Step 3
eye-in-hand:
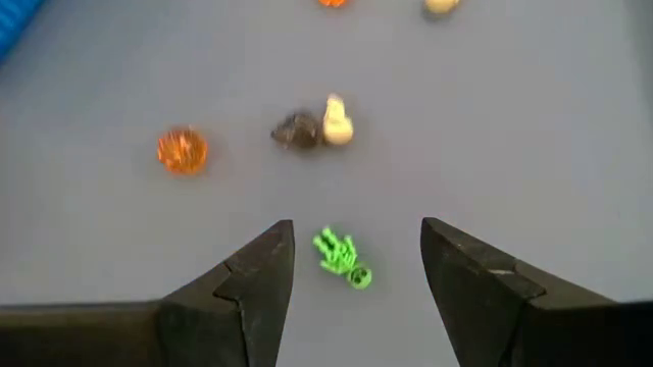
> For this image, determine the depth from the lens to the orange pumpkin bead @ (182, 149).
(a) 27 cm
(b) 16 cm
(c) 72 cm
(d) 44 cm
b
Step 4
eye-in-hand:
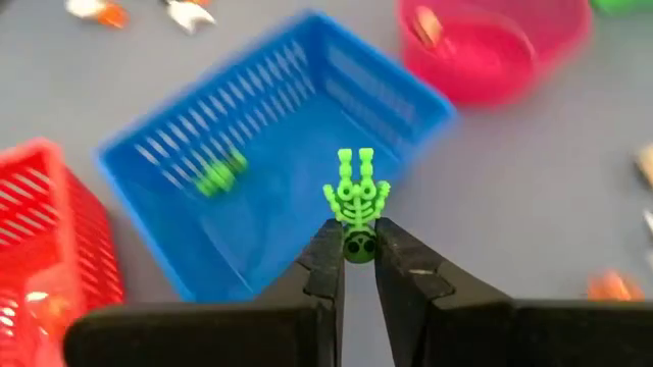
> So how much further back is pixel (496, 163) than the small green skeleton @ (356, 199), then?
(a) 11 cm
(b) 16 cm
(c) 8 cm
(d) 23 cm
a
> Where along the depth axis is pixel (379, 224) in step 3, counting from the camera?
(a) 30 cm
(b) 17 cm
b
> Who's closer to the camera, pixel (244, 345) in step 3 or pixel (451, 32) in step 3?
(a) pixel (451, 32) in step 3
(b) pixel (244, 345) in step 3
b
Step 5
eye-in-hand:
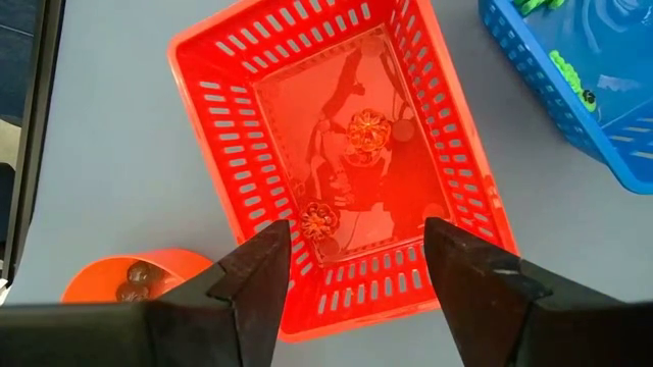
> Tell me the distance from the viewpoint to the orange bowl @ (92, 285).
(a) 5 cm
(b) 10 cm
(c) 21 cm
c
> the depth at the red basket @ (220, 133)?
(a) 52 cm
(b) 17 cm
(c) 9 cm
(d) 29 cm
b
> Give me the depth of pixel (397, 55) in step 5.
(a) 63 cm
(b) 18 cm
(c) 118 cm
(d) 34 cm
b
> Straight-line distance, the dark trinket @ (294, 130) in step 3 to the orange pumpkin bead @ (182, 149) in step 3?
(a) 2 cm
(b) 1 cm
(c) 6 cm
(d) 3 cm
c
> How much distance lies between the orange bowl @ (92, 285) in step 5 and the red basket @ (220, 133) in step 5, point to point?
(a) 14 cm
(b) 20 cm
a
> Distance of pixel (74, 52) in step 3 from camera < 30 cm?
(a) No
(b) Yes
b
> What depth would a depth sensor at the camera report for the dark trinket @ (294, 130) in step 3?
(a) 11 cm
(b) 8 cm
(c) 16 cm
c
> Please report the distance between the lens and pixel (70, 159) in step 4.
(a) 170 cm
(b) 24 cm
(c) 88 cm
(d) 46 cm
b
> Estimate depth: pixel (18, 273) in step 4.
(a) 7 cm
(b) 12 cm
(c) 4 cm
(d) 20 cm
d
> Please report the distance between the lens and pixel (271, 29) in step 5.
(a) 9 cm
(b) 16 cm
b
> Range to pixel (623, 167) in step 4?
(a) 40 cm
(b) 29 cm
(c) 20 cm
c
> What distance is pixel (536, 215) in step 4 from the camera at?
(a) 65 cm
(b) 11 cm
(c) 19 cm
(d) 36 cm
c
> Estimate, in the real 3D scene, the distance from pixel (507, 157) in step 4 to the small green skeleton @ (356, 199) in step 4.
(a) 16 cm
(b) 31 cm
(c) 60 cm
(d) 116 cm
a
